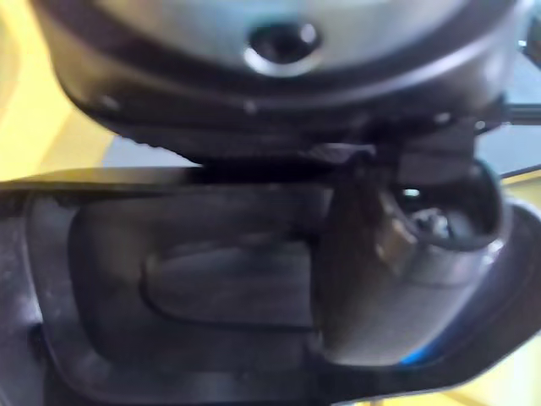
### Could you check if the surface at 242,178 is closer to the camera than 1.5 inches? Write 1 for yes and 0 for no.
0

### Could you check if the surface at 231,219 is closer to the camera than 3 inches? Write 1 for yes and 0 for no.
0

### Could you check if the surface at 483,337 is closer to the camera than 9.3 inches? Write 1 for yes and 0 for no.
1

### Could you check if the surface at 491,320 is closer to the camera than 3 inches? Write 1 for yes and 0 for no.
0

### Could you check if the surface at 255,278 is closer to the camera than 10 inches? Write 1 for yes and 0 for no.
1

